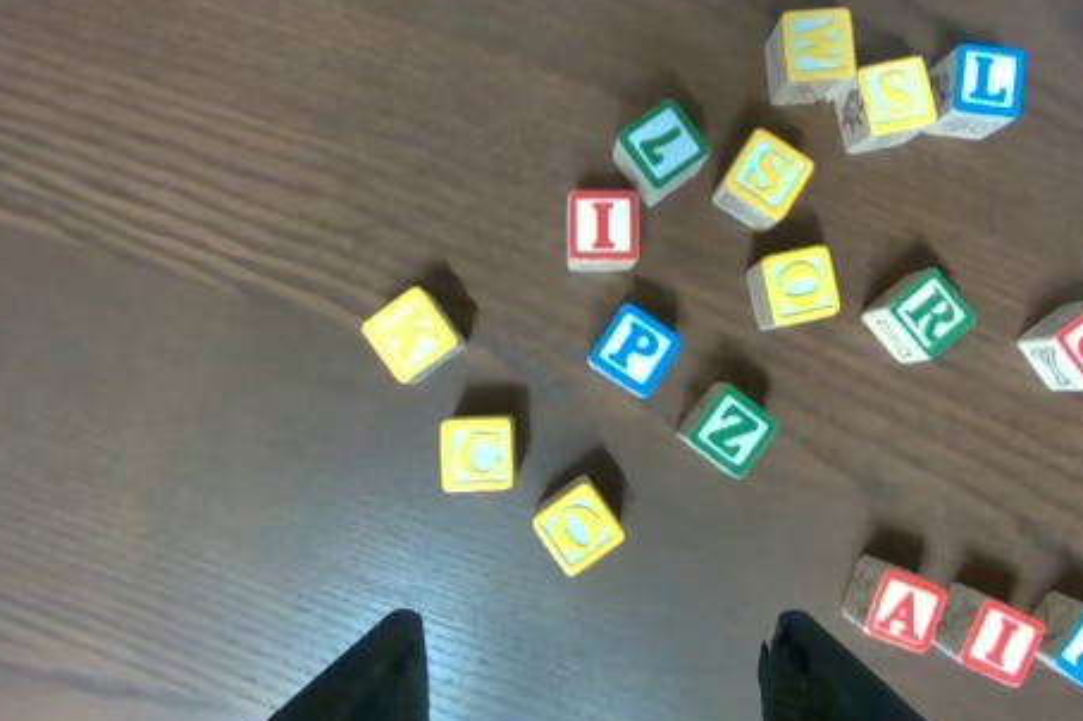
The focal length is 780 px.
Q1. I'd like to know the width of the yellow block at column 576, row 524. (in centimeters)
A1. approx. 3.1 cm

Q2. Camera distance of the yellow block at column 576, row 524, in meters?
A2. approx. 0.327 m

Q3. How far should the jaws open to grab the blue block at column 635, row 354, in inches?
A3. approx. 1.2 in

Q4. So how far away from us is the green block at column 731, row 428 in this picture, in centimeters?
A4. approx. 33.0 cm

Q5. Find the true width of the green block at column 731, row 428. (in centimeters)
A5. approx. 3.3 cm

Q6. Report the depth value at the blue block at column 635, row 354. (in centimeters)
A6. approx. 32.8 cm

